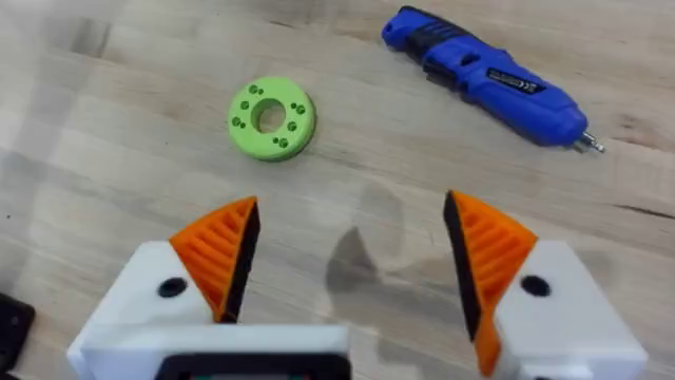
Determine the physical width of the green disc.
Around 0.091 meters.

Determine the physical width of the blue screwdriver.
Around 0.049 meters.

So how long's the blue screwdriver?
Around 0.234 meters.

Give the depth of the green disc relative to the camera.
Around 0.392 meters.

